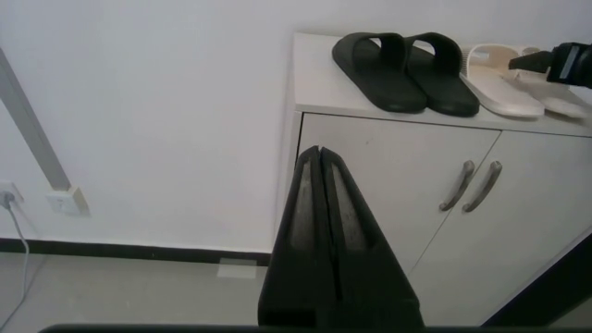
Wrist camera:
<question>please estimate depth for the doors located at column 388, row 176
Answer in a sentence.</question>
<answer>Measured from the camera, the doors located at column 388, row 176 is 35.0cm away.</answer>
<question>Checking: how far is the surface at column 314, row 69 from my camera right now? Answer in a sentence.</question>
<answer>Seen from the camera, the surface at column 314, row 69 lies at a depth of 35.1cm.</answer>
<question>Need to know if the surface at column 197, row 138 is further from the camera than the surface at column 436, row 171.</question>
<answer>Yes</answer>
